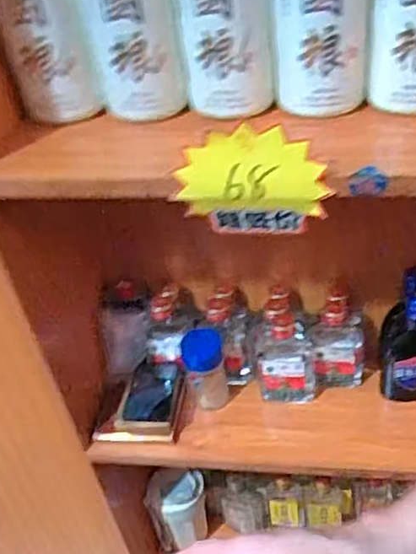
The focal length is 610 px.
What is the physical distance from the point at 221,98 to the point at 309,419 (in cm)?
39.5

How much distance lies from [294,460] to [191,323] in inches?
8.52

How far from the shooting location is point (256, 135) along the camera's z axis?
46.0cm

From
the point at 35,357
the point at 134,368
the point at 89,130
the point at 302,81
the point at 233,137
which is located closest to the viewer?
the point at 233,137

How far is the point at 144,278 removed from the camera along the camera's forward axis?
0.780 m

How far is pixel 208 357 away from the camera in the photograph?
73.7cm

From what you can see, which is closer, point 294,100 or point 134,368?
point 294,100

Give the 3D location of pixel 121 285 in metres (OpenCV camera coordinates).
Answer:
(-0.107, 0.013, 0.780)

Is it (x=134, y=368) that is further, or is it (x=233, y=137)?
(x=134, y=368)

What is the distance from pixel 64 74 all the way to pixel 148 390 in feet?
1.214

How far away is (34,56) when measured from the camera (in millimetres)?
568

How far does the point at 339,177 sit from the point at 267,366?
33.0cm

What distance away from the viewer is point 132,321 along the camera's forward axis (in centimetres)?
77.0

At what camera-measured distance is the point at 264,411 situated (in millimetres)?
753

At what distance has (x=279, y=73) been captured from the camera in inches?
20.93

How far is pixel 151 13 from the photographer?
0.532 meters

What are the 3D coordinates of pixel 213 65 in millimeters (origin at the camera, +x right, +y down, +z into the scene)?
(6, -179, 545)

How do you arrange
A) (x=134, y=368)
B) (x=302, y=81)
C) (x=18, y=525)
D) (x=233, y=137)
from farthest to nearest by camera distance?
(x=18, y=525) → (x=134, y=368) → (x=302, y=81) → (x=233, y=137)

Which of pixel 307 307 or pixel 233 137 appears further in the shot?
pixel 307 307

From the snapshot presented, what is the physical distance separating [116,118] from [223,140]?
162 millimetres

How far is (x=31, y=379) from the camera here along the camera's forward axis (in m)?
0.751

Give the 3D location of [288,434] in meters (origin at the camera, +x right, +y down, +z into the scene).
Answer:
(0.098, 0.193, 0.725)
